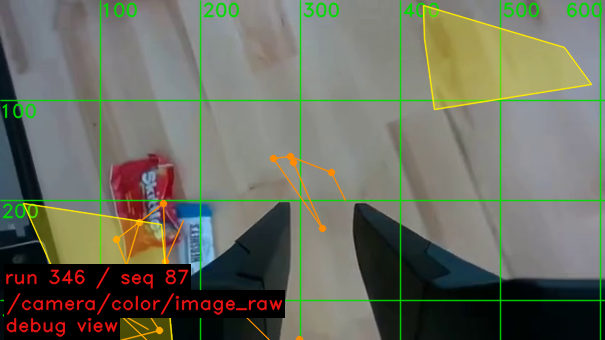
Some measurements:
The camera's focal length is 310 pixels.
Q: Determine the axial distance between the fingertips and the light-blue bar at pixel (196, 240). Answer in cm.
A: about 11.7 centimetres
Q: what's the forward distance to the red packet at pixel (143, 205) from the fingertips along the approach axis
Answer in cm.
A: about 13.3 centimetres
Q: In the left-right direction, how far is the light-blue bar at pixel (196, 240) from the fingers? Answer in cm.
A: 9.5 centimetres left
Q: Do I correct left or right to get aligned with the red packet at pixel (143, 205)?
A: left
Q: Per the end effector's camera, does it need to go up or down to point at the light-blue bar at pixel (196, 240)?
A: down
